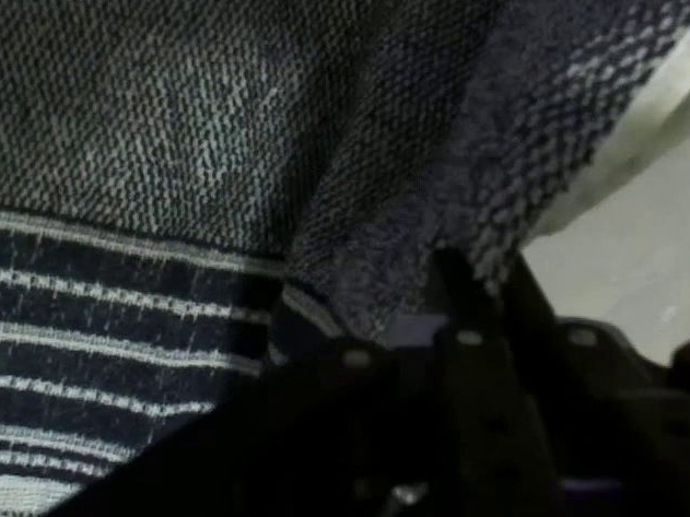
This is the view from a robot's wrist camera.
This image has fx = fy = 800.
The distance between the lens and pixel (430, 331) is 143 millimeters.
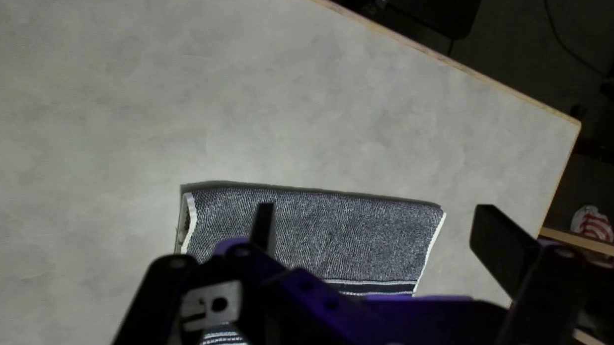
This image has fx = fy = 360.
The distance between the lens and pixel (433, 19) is 575 millimeters.
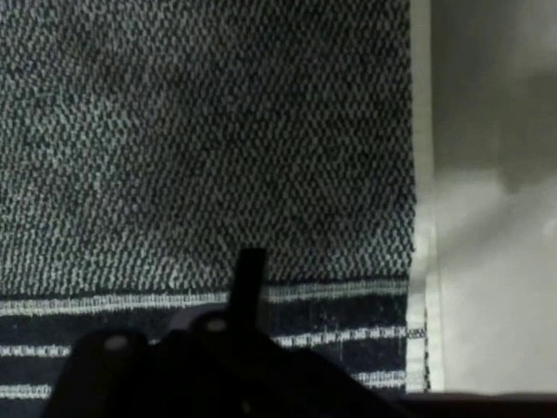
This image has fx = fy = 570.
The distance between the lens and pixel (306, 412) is 84 millimeters.
